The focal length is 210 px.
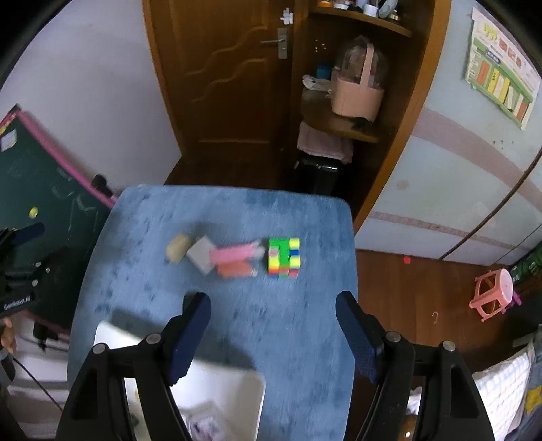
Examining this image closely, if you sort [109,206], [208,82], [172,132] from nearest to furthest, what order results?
[109,206]
[208,82]
[172,132]

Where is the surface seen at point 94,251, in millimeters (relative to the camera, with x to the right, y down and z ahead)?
(-492, 33, 416)

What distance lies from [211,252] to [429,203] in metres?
0.888

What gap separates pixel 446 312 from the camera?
0.942 m

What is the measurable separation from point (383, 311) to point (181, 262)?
1037 mm

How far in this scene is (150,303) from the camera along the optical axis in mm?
362

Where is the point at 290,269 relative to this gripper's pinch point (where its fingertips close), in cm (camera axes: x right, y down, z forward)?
(2.7, 1.4, 22.9)

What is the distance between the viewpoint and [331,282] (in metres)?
0.389

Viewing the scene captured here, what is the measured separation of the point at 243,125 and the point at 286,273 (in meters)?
1.199

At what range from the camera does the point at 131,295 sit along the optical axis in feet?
1.207

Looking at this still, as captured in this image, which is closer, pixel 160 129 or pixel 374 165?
pixel 374 165

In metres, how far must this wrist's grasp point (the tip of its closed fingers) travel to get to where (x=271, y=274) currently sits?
0.254

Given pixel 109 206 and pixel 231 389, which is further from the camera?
pixel 109 206

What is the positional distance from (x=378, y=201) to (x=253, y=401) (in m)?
0.820

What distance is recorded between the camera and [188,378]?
295 millimetres

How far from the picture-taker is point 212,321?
353mm

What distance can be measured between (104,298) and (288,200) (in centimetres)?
50.6

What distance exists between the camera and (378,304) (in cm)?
100.5

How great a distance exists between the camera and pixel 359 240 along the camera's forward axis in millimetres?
1078

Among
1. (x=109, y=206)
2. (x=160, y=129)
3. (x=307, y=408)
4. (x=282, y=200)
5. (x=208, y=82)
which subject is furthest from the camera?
(x=160, y=129)

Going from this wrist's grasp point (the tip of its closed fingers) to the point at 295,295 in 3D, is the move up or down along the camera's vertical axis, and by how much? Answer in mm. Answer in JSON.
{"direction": "down", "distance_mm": 67}

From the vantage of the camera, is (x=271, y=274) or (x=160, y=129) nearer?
(x=271, y=274)

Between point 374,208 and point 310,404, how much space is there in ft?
2.594

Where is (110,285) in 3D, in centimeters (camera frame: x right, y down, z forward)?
(-38.8, 10.8, 37.5)

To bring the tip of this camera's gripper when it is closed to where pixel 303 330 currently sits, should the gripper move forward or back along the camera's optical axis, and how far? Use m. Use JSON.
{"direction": "forward", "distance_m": 0.217}

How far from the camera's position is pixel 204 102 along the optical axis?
3.544 feet

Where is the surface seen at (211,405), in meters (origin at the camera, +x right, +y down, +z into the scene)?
(-0.110, 0.293, 0.271)
